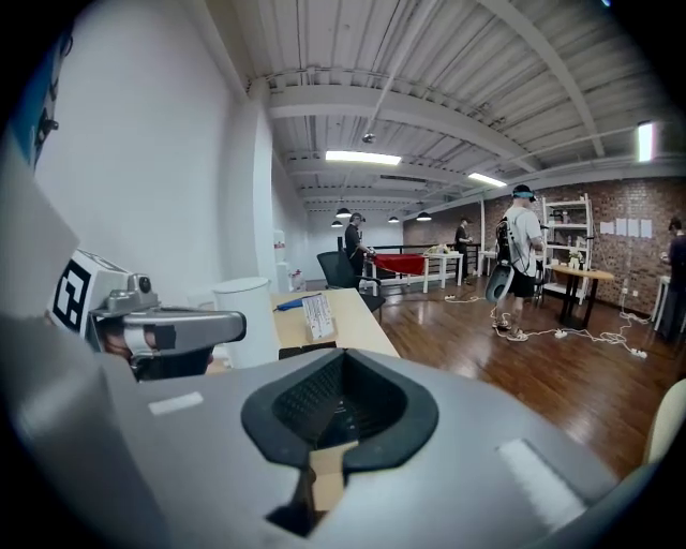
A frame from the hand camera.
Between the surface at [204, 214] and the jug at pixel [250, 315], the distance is 113cm.
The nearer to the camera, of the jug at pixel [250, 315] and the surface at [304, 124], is the jug at pixel [250, 315].
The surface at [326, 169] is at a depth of 325cm.
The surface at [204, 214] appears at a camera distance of 91cm.
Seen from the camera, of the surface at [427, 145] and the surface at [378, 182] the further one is the surface at [378, 182].
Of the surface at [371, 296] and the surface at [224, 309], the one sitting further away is the surface at [371, 296].
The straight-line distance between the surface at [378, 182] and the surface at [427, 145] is 166cm.
